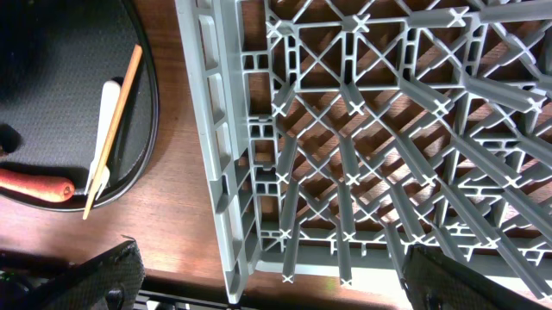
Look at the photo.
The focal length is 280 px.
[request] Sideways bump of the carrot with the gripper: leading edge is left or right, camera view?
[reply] left
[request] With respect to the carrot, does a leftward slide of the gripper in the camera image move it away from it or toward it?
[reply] toward it
